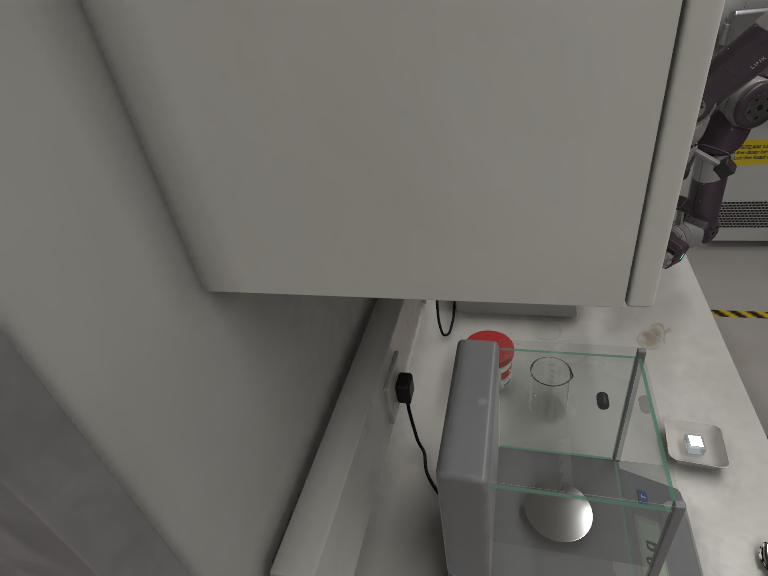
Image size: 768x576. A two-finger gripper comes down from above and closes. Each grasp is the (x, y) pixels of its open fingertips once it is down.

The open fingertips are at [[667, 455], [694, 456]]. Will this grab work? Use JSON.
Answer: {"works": false, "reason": "finger_hits_object"}

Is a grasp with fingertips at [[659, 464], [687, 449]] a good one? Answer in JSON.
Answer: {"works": false, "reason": "finger_hits_object"}

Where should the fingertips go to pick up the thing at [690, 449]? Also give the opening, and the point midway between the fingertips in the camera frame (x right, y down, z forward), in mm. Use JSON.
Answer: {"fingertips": [[676, 446], [709, 450]], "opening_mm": 48, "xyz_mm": [511, 266, 817]}

